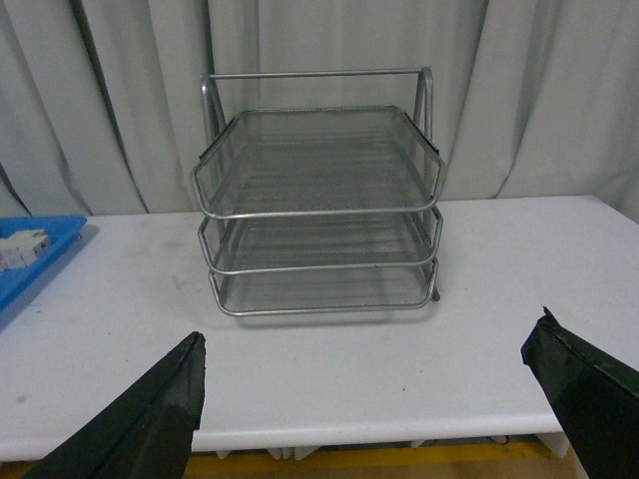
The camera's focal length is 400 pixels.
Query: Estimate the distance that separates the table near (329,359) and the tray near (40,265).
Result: 0.467 metres
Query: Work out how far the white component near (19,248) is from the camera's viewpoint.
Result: 0.601 metres
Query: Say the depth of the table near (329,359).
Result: 0.437 metres
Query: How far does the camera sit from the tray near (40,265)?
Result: 0.591 metres
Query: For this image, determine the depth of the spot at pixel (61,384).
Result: 0.418 metres
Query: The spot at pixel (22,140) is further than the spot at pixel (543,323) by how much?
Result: 0.574 metres
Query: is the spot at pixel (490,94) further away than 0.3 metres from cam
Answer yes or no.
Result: Yes
